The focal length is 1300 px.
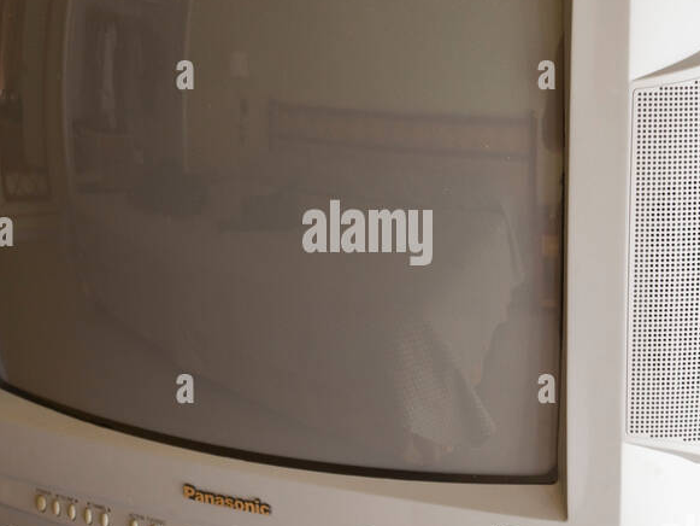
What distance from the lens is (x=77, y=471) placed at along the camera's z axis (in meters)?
1.08

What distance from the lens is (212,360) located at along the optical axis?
1006 mm

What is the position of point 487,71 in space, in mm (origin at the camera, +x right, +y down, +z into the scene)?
(91, -127, 869)

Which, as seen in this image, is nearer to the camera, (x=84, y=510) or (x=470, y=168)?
(x=470, y=168)

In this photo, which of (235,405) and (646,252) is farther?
(235,405)

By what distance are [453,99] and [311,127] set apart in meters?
0.11

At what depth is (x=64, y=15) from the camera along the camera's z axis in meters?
1.00

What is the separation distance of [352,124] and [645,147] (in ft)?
0.66

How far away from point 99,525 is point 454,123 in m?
0.46

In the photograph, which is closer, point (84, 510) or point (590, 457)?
point (590, 457)

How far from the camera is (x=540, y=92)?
86cm

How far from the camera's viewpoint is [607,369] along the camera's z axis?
2.87 feet

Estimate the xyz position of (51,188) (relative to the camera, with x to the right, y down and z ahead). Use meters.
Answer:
(-0.24, -0.06, 1.04)

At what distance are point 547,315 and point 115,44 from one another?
14.8 inches

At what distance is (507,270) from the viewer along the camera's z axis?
35.4 inches

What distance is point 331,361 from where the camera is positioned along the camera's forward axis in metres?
0.96

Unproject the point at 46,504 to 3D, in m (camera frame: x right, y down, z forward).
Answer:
(-0.26, 0.20, 1.10)

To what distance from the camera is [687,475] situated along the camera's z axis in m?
0.89

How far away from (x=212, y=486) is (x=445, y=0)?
16.3 inches

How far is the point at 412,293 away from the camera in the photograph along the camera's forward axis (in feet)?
3.04

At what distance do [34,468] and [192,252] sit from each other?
10.2 inches
